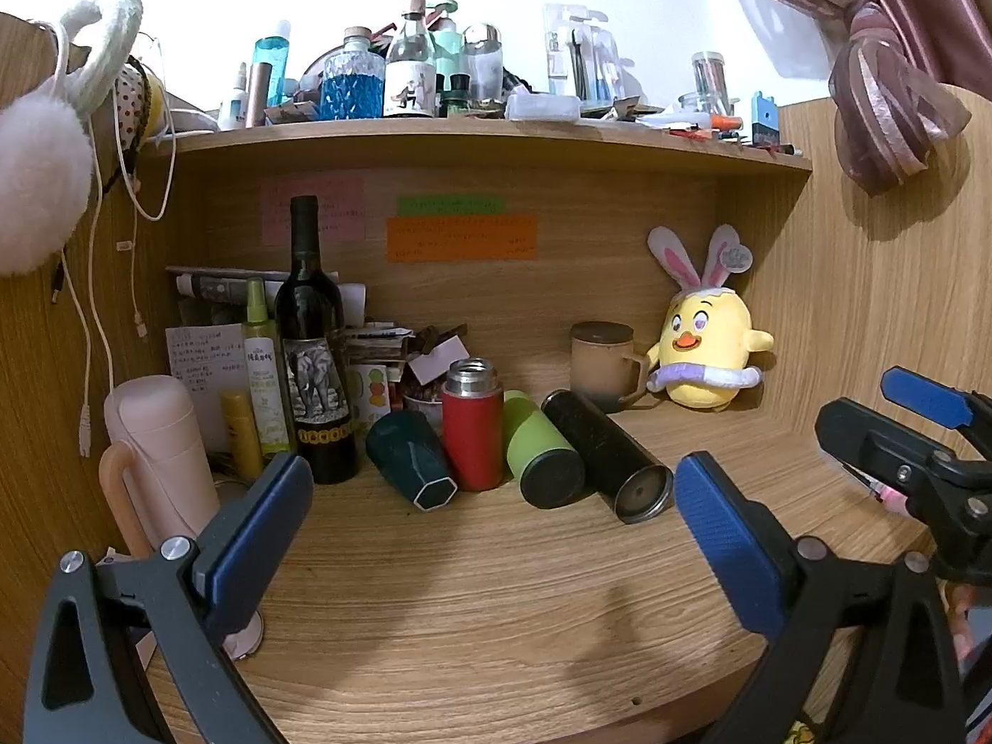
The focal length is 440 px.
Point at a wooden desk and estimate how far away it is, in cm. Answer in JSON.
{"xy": [495, 640], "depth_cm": 24.4}
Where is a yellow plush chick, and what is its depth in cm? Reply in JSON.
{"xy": [708, 356], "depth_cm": 54.7}
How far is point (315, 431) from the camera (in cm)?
40.8
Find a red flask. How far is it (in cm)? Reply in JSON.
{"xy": [471, 423], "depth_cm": 40.6}
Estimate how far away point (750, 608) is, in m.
0.063
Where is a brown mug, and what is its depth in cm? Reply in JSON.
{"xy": [601, 364], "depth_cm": 58.1}
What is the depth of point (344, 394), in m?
0.426
